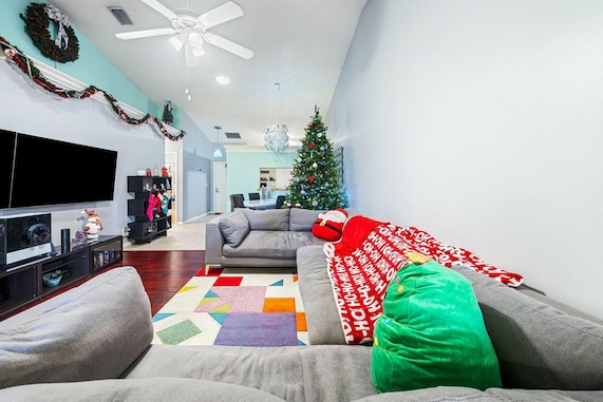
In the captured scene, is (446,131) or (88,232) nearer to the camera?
(446,131)

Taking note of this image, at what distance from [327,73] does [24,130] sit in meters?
4.44

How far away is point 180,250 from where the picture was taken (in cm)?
421

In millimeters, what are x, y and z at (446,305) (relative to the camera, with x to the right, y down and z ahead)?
(398, 289, 729)

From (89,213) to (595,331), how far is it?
14.8 ft

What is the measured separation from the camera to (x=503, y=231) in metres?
1.23

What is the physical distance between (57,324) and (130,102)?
5.35 meters

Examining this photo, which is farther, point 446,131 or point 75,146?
point 75,146

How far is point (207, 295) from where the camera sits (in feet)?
7.99

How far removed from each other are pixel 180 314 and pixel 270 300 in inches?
30.7

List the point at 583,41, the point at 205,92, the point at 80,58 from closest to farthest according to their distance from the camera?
the point at 583,41, the point at 80,58, the point at 205,92

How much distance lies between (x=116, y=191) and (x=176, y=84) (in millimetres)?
2489

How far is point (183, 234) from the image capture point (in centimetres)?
560

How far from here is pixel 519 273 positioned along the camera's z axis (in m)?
1.17

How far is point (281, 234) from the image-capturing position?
11.3ft

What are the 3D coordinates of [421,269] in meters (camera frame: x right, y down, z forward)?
(0.39, 0.22, 0.85)

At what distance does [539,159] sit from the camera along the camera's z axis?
1.04 metres

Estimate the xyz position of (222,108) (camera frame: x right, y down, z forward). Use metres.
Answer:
(-2.07, -2.41, 6.48)

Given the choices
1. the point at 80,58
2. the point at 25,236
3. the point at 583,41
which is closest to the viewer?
the point at 583,41

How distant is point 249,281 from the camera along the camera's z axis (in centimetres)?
285

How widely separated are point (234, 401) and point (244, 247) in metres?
2.70

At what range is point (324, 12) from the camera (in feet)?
10.6

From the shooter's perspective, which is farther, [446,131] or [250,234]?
[250,234]
